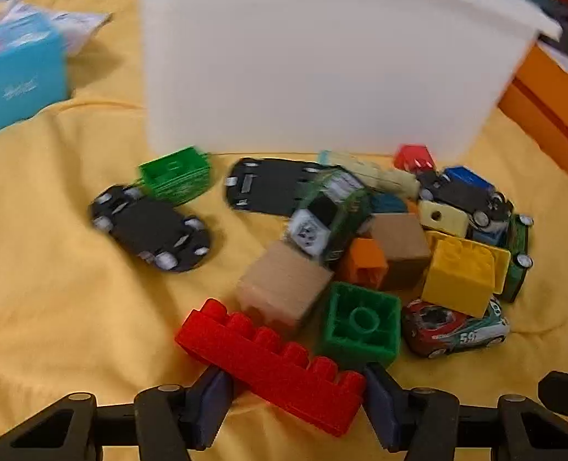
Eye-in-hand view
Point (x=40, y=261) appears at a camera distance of 18 cm.
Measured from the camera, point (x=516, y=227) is 22 cm away.
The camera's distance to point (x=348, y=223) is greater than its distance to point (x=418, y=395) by 7 cm.
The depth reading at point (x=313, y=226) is 17 cm.
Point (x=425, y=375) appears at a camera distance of 17 cm.
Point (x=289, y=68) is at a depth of 21 cm.
